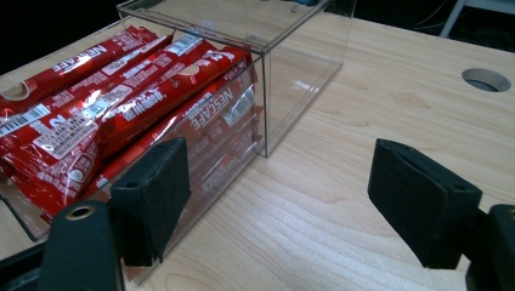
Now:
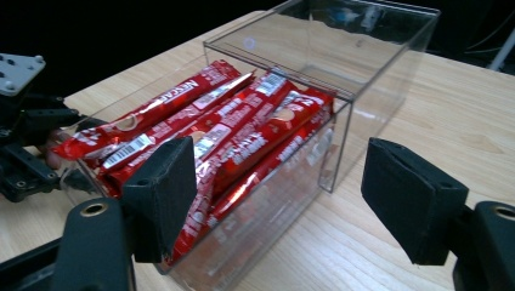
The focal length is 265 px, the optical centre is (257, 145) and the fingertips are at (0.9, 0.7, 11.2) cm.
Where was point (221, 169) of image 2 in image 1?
[107, 125]
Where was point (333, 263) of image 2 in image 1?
[266, 225]
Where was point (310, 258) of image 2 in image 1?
[243, 223]
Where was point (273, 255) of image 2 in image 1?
[205, 223]
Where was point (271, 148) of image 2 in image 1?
[176, 105]
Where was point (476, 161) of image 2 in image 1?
[406, 117]
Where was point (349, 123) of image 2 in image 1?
[265, 78]
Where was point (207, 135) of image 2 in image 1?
[104, 96]
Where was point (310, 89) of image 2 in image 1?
[226, 47]
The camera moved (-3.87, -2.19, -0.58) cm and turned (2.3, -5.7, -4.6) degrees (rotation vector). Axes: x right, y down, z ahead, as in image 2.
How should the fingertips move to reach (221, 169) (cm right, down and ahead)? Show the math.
Same point in image 1: (107, 125)
Lens distortion: small
With the camera's turn undone = (107, 125) rotated by (-2.3, 5.7, 4.6) degrees = (142, 126)
Parallax in x = 142 - 221 = -79 px
Pixels from centre = 142 - 257 = -115 px
Depth = (focal length * move right - pixels from centre * move ahead) / parallax = (265 * (-3.87) - (-115) * (-0.58)) / (-79) = (-1025.55 - 66.7) / (-79) = -1092.25 / (-79) = 13.8 cm
Right of the camera = (x - centre x) * depth / focal length = (221 - 257) * 13.8 / 265 = -1.9 cm
Down from the camera = (y - centre y) * depth / focal length = (169 - 145) * 13.8 / 265 = 1.2 cm
From the fingertips = (right, down, depth) - fingertips = (-1.9, 1.2, 13.8) - (0.9, 0.7, 11.2) = (-2.8, 0.5, 2.6) cm
Between the fingers? no
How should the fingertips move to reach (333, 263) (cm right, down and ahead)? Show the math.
Same point in image 1: (266, 225)
Lens distortion: small
With the camera's turn undone = (266, 225) rotated by (-2.3, 5.7, 4.6) degrees = (286, 239)
Parallax in x = 286 - 333 = -47 px
Pixels from centre = 286 - 257 = 29 px
Depth = (focal length * move right - pixels from centre * move ahead) / parallax = (265 * (-3.87) - 29 * (-0.58)) / (-47) = (-1025.55 - (-16.82)) / (-47) = -1008.73 / (-47) = 21.5 cm
Right of the camera = (x - centre x) * depth / focal length = (333 - 257) * 21.5 / 265 = 6.2 cm
Down from the camera = (y - centre y) * depth / focal length = (263 - 145) * 21.5 / 265 = 9.6 cm
From the fingertips = (right, down, depth) - fingertips = (6.2, 9.6, 21.5) - (0.9, 0.7, 11.2) = (5.3, 8.9, 10.3) cm
Between the fingers? no
